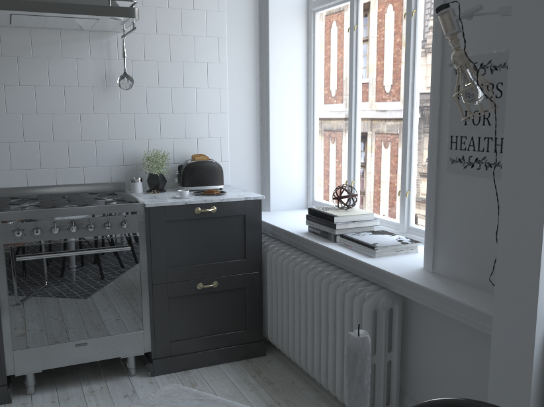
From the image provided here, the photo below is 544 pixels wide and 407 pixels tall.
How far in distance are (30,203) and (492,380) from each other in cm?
271

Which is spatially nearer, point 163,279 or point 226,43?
point 163,279

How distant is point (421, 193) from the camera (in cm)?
316

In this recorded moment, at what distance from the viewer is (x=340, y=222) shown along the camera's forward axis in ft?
10.4

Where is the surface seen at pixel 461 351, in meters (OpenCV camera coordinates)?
(0.79, 0.62, 2.42)

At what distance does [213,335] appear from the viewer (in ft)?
11.7

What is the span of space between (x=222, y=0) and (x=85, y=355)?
2413 mm

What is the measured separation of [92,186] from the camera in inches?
147

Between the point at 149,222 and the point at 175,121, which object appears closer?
the point at 149,222

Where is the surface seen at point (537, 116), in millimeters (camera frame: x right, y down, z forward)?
(782, -256, 1732)

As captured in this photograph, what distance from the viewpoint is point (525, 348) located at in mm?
1832

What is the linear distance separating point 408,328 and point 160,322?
1459mm

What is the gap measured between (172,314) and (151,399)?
6.82ft

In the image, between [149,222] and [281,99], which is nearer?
[149,222]

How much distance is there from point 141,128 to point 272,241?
1.13 m

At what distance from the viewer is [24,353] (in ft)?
10.3

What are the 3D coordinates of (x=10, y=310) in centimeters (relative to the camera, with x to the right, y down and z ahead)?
(-138, 57, 308)

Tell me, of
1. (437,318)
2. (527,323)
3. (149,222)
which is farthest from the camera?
(149,222)

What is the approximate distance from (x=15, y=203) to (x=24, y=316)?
65 centimetres

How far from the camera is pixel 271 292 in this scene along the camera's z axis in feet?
12.0

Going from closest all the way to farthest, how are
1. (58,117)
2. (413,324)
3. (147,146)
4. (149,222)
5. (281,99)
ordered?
1. (413,324)
2. (149,222)
3. (58,117)
4. (147,146)
5. (281,99)

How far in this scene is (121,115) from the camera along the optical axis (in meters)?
3.78

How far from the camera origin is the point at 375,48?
347cm
